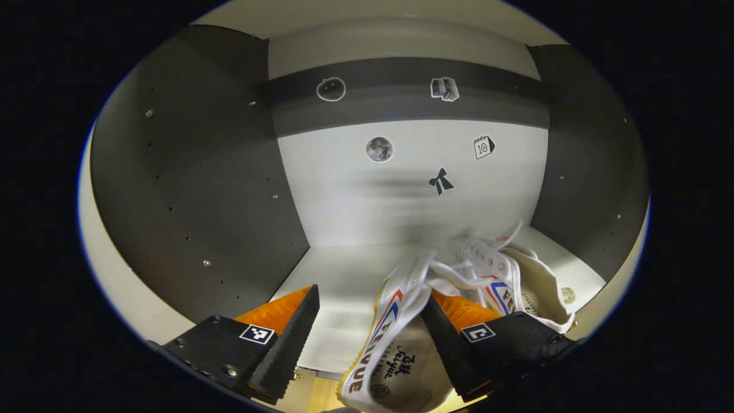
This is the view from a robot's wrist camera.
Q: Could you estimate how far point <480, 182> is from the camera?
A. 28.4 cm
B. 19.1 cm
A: A.
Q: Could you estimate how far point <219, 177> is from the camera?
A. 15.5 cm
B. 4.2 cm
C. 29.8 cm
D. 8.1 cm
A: A.
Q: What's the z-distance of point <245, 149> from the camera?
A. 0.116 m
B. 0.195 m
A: B.
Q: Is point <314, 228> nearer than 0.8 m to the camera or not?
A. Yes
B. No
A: A.
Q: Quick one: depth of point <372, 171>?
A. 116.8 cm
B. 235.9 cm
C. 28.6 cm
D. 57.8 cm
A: C.
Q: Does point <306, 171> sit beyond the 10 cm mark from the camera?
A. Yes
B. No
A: A.
